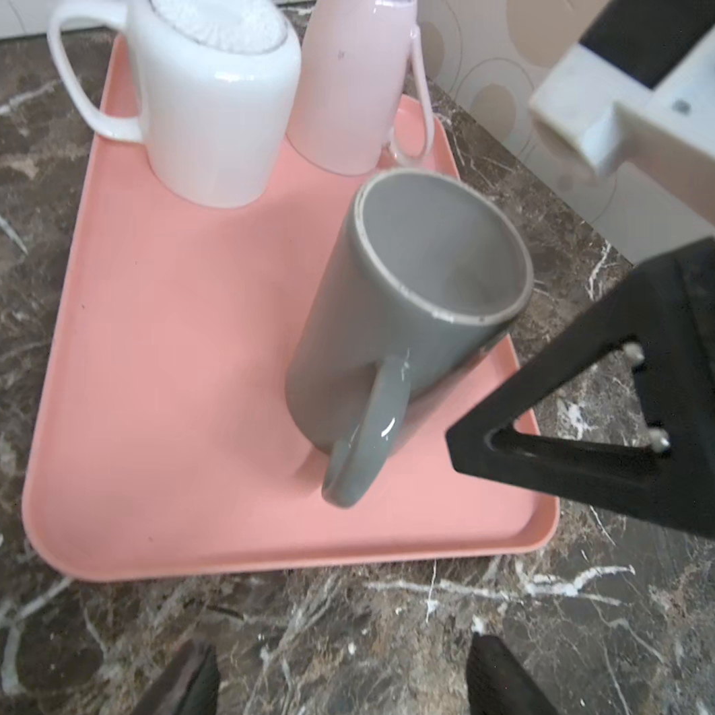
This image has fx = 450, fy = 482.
Would moving the gripper left take it toward the white mug at [211, 52]? Answer yes or no.

Yes

As seen in the frame, should the handle at [359, 456] be carried up or down to reach the pink mug at [363, 35]?

Up

Is the gripper positioned left of the pink mug at [363, 35]? Answer yes or no.

Yes

Which way does the pink mug at [363, 35] need to move relative to the camera to reach the handle at [359, 456], farther or closer?

Closer

Which direction, right or left, gets the white mug at [211, 52] over to the handle at [359, 456]?

Right

Assuming the handle at [359, 456] stays put, should the white mug at [211, 52] be carried down or up in the picture to reach it?

Down

